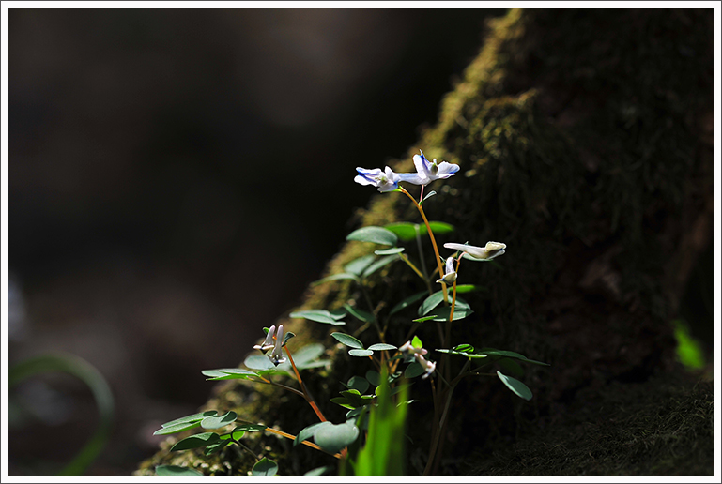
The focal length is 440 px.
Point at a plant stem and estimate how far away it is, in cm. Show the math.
Pixel: (432, 240)
Edge pixels: (402, 187), (448, 303)
Size in pixels = sqrt((448 - 402)^2 + (303 - 187)^2) = 125 px
Physical size: about 4.0 cm
Depth = focal length * physical size / size in pixels = 440 * 4.0 / 125 = 14.1 cm
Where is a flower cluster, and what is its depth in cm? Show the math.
Pixel: (415, 178)
Edge pixels: (354, 180), (458, 167)
Size in pixels = sqrt((458 - 354)^2 + (180 - 167)^2) = 105 px
Physical size: about 3.3 cm
Depth = focal length * physical size / size in pixels = 440 * 3.3 / 105 = 13.8 cm
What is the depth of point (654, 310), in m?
0.200
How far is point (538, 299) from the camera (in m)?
0.203
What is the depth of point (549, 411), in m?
0.184
